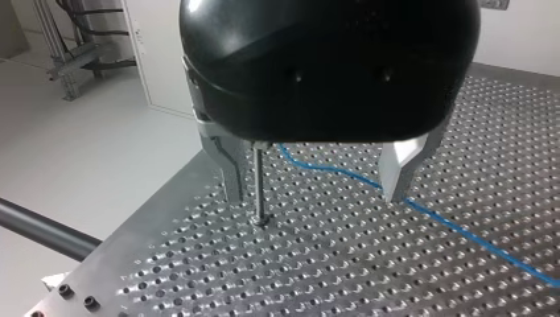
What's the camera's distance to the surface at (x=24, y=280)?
1241 mm.
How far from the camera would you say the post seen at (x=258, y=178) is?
398 mm.
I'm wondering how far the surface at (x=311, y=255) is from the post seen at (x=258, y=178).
93 mm.
